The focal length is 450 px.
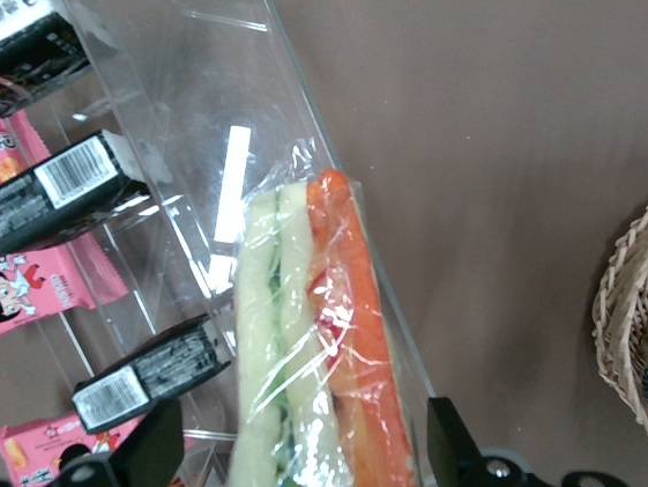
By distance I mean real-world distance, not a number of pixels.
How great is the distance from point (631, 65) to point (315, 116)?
0.235 meters

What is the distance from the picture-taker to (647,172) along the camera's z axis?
327 millimetres

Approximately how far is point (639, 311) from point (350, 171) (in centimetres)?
24.3

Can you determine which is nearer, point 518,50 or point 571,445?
point 518,50

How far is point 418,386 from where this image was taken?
1.144 feet

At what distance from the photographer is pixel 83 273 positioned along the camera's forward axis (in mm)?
286

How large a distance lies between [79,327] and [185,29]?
0.794ft

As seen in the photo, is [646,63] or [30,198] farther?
[646,63]

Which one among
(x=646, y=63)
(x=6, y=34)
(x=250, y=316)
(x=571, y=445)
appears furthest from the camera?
(x=571, y=445)

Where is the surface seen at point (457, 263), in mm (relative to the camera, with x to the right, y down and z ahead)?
(103, 15, 339)

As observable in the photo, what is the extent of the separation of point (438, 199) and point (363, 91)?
9.7 centimetres

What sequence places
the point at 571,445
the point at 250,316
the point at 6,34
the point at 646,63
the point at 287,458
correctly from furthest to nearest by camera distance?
the point at 571,445 > the point at 646,63 > the point at 6,34 > the point at 250,316 > the point at 287,458

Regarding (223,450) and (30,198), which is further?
(223,450)

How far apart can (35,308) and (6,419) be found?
0.499 feet

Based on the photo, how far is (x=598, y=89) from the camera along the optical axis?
0.322m

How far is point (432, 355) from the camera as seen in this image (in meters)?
0.348

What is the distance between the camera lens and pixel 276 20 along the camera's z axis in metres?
0.325

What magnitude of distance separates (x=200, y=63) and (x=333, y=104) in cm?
10.1

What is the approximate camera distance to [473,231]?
33.7 cm

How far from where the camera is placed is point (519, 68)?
0.323m

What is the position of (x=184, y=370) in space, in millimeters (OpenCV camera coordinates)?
(-64, 58, 205)

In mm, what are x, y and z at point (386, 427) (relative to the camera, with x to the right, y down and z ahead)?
(17, 50, 120)

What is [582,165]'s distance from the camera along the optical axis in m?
0.328
